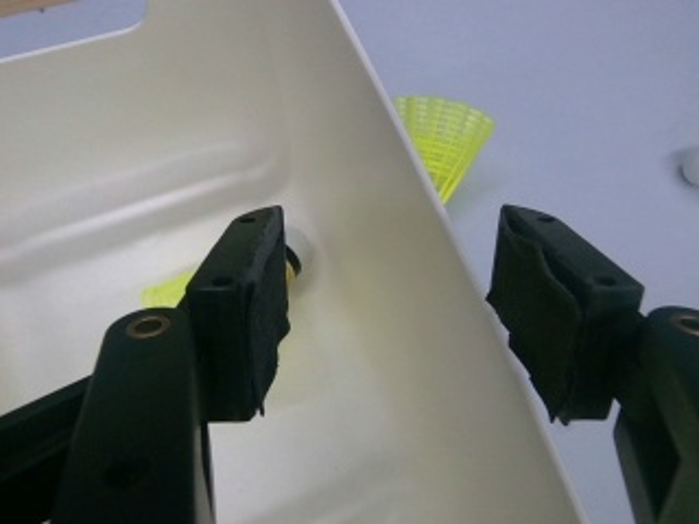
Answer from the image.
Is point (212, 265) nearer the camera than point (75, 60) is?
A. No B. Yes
B
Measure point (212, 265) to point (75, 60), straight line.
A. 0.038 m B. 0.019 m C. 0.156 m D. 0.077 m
C
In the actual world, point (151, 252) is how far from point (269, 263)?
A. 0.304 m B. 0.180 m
B
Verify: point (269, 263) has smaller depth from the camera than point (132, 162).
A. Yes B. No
A
